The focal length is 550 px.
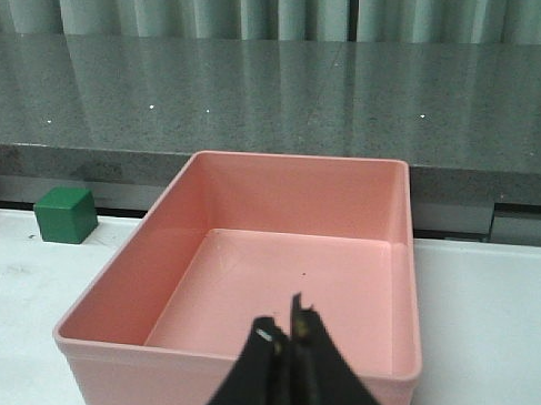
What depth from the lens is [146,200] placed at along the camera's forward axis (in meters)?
0.683

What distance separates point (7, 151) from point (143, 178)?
0.577 ft

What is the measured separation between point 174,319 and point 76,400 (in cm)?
11.0

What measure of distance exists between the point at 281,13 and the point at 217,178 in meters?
0.671

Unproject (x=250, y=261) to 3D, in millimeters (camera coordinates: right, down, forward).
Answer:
(-22, 65, 599)

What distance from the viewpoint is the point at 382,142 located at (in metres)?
0.660

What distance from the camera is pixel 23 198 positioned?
0.721 meters

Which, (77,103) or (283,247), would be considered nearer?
(283,247)

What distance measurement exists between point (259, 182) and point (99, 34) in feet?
2.689

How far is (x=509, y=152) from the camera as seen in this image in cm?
62.4

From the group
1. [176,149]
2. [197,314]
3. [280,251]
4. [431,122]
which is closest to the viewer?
[197,314]

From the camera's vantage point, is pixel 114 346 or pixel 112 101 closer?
pixel 114 346

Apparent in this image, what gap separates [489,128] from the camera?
693 mm

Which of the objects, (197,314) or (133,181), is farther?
(133,181)

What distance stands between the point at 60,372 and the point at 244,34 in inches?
35.46

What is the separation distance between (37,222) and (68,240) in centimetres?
7.6

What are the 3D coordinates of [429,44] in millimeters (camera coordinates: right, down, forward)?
(321, -319, 1111)

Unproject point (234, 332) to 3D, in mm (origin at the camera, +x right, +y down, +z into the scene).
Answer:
(-32, 119, 499)

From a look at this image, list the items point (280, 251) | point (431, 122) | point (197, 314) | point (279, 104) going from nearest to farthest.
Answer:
point (197, 314)
point (280, 251)
point (431, 122)
point (279, 104)

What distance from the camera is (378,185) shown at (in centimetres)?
59.6

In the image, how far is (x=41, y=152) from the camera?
677mm

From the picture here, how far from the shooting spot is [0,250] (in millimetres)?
644

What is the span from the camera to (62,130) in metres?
0.720
